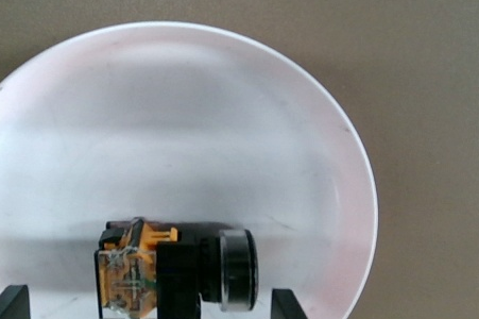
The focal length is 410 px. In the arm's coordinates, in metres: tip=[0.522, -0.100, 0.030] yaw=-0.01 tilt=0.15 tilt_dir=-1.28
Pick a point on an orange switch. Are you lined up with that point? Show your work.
Orange switch: pixel (173, 272)
Spot straight below the gripper: (154, 292)
Error right in the picture ≈ 0.008 m
Error up in the picture ≈ 0.008 m
Picture right, in the arm's axes = (cos(yaw), sin(yaw)) = (cos(-0.01), sin(-0.01)) = (1.000, -0.010)
Picture up, in the arm's axes = (-sin(yaw), cos(yaw)) = (0.010, 1.000)
Move = error right · picture right + error up · picture up = 0.008 · (1.000, -0.010) + 0.008 · (0.010, 1.000) = (0.008, 0.008) m
New position = tip + move = (0.522, -0.100) + (0.008, 0.008) = (0.530, -0.092) m
Length of the move = √(0.008² + 0.008²) = 0.011 m
Lined up (within 0.02 m)? 0.011 < 0.02, so yes
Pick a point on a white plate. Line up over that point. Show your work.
White plate: pixel (157, 104)
Spot straight below the gripper: (154, 292)
Error right in the picture ≈ 0.003 m
Error up in the picture ≈ 0.073 m
Picture right, in the arm's axes = (cos(yaw), sin(yaw)) = (cos(-0.01), sin(-0.01)) = (1.000, -0.010)
Picture up, in the arm's axes = (-sin(yaw), cos(yaw)) = (0.010, 1.000)
Move = error right · picture right + error up · picture up = 0.003 · (1.000, -0.010) + 0.073 · (0.010, 1.000) = (0.004, 0.073) m
New position = tip + move = (0.522, -0.100) + (0.004, 0.073) = (0.526, -0.027) m
Length of the move = √(0.004² + 0.073²) = 0.073 m
Lined up before moving (within 0.02 m)? 0.073 ≥ 0.02, so no
